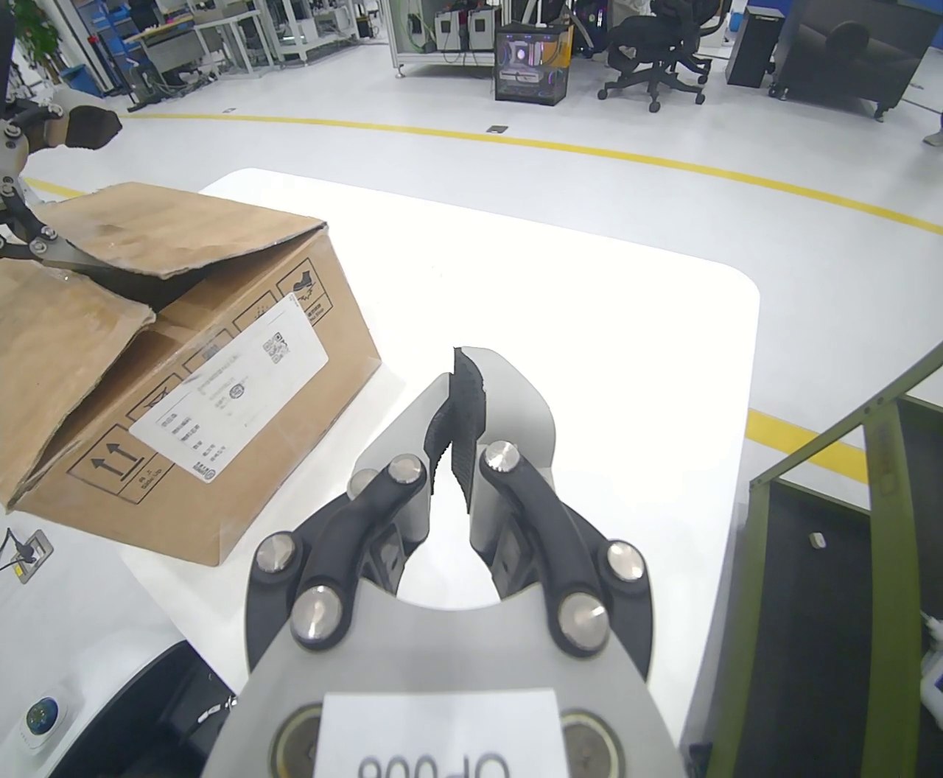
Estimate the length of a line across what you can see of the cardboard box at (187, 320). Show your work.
Real size ≈ 26.1 cm
Endpoints: (139, 545), (214, 198)
Size in the image = √((214 − 139)² + (545 − 198)²) = 355 px
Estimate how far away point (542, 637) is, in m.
0.06
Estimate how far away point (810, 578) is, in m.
0.61
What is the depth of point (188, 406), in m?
0.22
